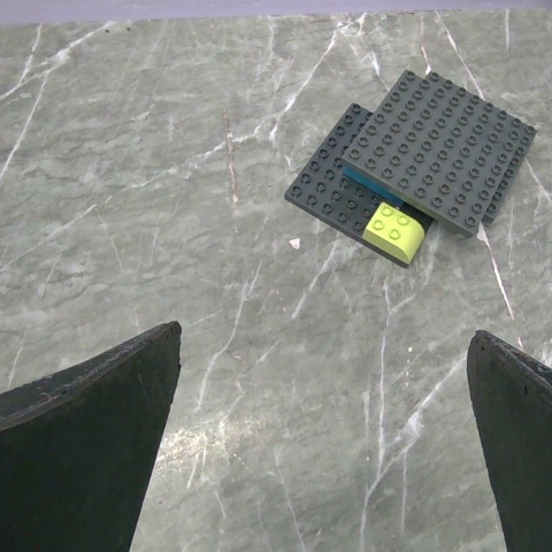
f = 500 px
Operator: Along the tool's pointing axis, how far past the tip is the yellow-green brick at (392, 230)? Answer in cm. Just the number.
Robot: 22.0
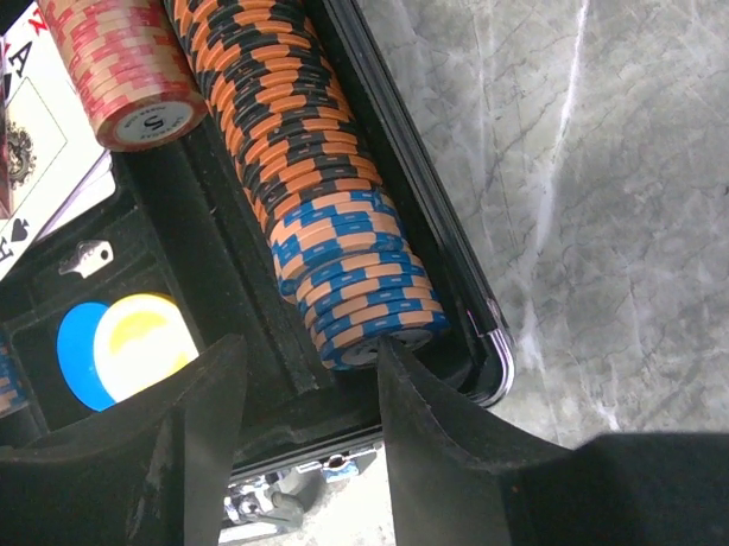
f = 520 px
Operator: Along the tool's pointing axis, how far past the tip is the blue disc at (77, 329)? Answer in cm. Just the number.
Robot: 4.6
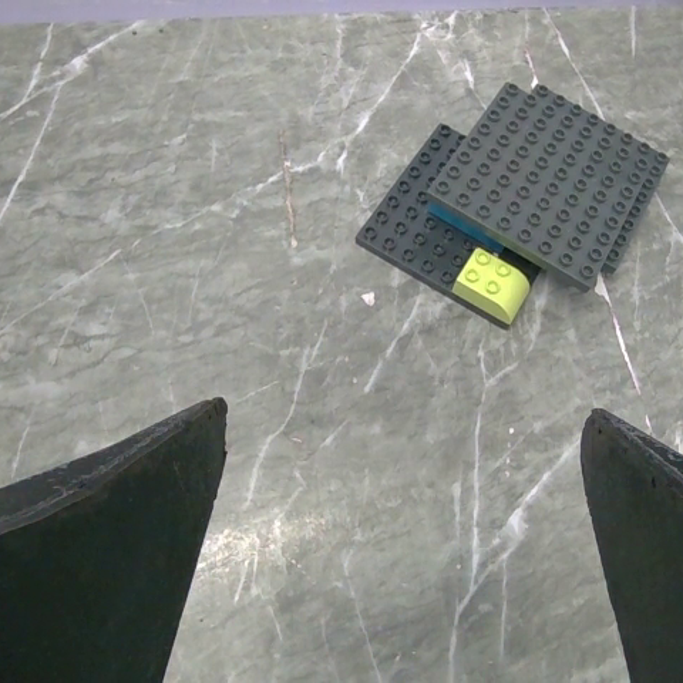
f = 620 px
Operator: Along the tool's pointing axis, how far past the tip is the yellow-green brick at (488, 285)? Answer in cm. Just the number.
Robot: 21.8
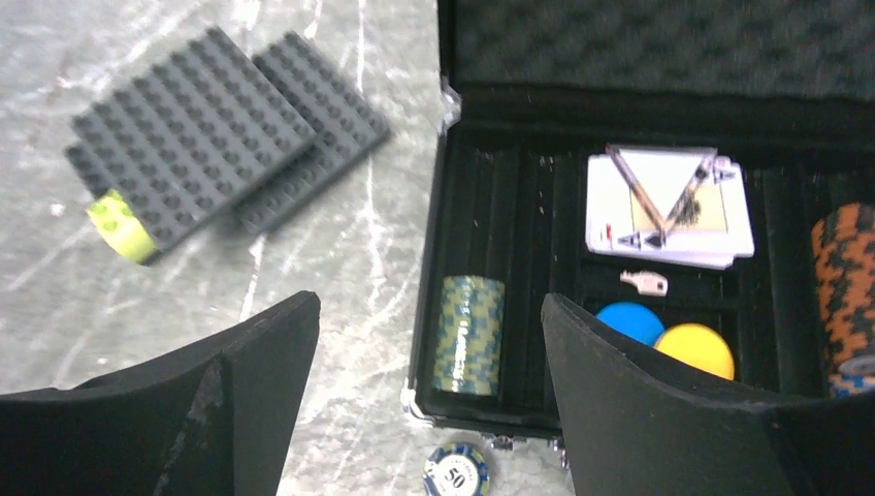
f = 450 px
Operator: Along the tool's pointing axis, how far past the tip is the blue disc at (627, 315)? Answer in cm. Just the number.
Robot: 7.1
